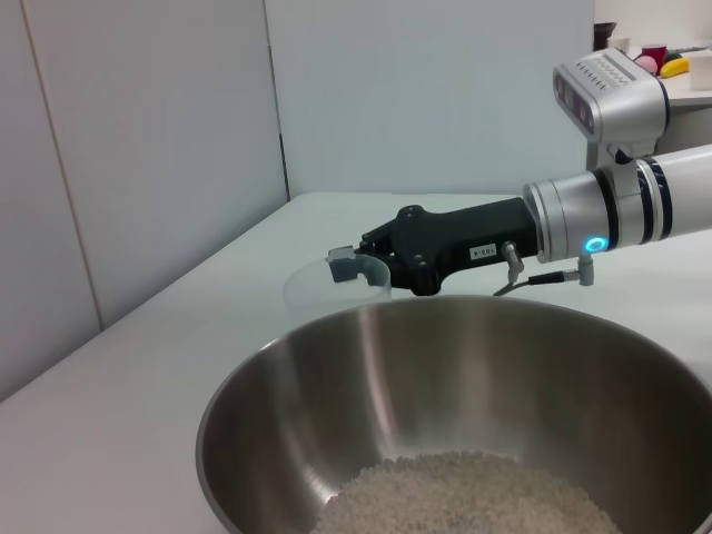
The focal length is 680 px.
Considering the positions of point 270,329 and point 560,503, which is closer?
point 560,503

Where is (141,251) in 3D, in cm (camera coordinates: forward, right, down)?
(66.7, -20.3, -1.8)

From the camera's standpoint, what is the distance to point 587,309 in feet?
1.804

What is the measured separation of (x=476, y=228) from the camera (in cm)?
47.0

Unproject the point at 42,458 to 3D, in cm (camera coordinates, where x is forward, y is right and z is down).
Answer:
(43.6, -19.4, 12.0)

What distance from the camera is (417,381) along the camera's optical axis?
404 millimetres

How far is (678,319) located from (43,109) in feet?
1.707

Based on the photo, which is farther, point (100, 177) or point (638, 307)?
point (100, 177)

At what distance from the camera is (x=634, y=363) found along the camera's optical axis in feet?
1.100

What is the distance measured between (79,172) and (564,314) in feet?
1.385

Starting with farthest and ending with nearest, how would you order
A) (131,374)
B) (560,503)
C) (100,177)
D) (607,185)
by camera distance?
(100,177) → (131,374) → (607,185) → (560,503)

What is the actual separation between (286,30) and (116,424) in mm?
578

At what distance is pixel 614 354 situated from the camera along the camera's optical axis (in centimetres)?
34.8

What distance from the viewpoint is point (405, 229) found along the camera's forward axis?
19.24 inches

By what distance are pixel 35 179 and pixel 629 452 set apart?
1.526 feet

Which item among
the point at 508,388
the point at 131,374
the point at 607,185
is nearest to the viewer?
the point at 508,388

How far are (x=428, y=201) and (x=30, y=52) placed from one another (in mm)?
487

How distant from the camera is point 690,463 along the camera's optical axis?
0.946ft

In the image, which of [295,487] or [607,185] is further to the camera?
[607,185]

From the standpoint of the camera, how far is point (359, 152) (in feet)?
2.954

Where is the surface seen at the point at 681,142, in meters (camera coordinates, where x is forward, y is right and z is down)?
(1.668, 0.811, -0.310)

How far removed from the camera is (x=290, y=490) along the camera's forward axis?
351 millimetres

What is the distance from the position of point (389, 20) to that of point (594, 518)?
64.8 cm
